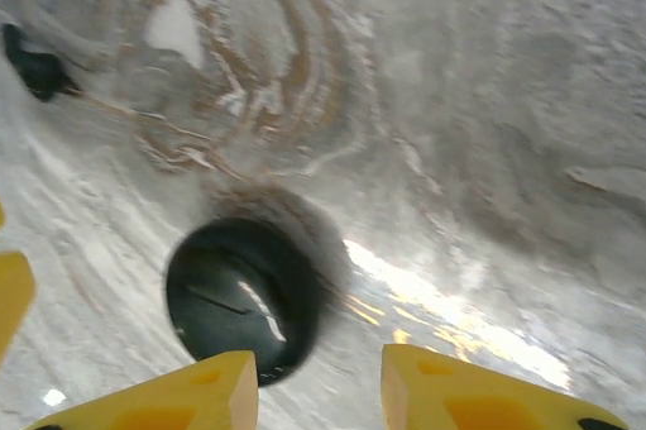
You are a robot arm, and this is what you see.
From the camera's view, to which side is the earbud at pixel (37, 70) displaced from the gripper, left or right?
left

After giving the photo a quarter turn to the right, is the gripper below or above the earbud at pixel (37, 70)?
below

